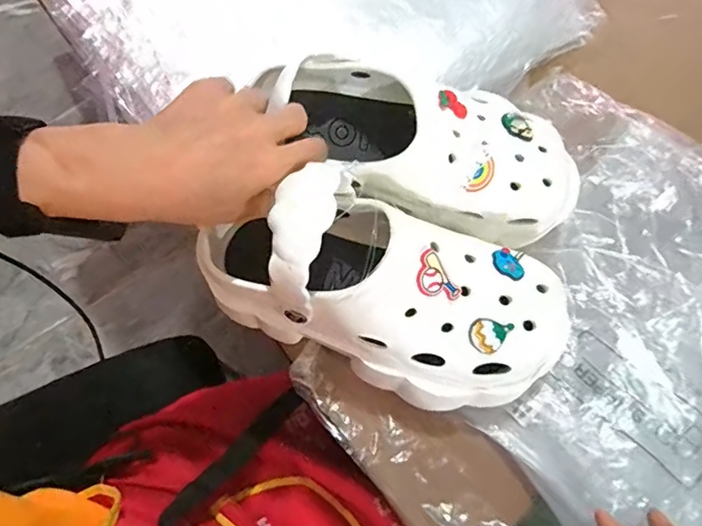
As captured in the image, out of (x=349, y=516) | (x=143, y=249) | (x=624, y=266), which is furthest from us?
(x=143, y=249)

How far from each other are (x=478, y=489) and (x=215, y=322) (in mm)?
856

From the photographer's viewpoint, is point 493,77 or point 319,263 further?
point 493,77

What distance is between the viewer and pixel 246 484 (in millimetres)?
499

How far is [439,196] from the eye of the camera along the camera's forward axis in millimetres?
372

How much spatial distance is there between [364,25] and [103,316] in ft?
3.069

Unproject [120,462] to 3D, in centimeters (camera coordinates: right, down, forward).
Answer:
(-20.8, 17.9, 44.3)

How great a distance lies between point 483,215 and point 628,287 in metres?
0.156

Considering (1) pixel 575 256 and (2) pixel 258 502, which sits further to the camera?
(2) pixel 258 502

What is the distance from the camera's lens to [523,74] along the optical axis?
49.4cm

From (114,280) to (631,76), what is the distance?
3.493ft

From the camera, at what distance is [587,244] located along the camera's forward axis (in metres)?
0.458

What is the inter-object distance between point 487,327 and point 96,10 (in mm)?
448

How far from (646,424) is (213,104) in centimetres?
38.4

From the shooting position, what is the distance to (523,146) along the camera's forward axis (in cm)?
38.9

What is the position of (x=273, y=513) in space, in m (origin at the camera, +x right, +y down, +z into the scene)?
(-0.078, 0.251, 0.502)

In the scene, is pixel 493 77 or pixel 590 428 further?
pixel 493 77

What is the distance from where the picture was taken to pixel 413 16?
49.1cm

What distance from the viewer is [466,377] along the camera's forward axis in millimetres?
354

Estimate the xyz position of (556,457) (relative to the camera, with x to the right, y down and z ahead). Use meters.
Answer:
(0.152, 0.145, 0.383)

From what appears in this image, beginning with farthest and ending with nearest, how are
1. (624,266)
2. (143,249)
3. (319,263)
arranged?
(143,249) → (624,266) → (319,263)

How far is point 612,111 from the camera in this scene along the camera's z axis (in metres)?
0.495

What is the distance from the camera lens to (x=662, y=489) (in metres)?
0.370
